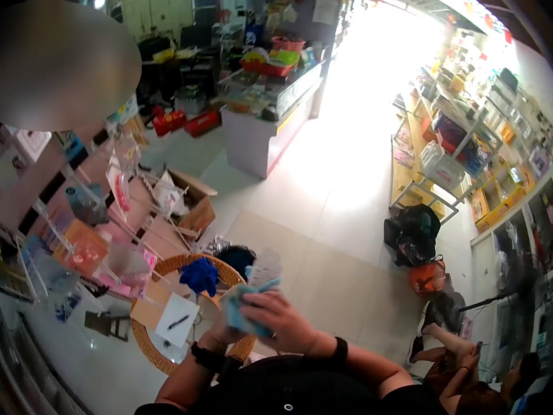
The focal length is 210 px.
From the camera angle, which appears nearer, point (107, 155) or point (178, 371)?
point (178, 371)

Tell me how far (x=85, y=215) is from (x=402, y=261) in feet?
6.206

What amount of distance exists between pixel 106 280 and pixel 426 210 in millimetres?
2204

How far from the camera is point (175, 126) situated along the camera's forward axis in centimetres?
204.9

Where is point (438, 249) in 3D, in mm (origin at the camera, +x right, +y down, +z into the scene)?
(3468, 812, 3474)

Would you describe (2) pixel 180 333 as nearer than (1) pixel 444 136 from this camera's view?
Yes

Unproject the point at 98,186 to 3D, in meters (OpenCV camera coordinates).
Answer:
(-0.388, -0.055, 0.346)

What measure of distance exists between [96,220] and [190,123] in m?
1.994

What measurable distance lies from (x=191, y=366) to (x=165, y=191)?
19.23 inches

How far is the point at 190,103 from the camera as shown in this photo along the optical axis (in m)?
2.124

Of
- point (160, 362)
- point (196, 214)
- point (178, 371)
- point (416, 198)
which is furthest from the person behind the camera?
point (416, 198)

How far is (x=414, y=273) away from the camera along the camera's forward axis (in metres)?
1.359

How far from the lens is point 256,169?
1.684 m

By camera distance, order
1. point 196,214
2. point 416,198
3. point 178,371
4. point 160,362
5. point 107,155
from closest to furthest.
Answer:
point 178,371 < point 107,155 < point 160,362 < point 196,214 < point 416,198

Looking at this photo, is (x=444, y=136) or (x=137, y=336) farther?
(x=444, y=136)

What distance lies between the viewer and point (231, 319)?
338 millimetres

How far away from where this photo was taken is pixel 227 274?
2.697 feet

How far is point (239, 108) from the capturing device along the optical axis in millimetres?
1328

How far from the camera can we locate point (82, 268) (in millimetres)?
309

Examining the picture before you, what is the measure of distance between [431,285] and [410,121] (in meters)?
1.668

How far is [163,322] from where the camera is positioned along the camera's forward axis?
701 mm

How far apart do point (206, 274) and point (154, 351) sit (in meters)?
0.429

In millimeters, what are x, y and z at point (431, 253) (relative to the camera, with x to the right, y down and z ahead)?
(1210, 329, 1302)
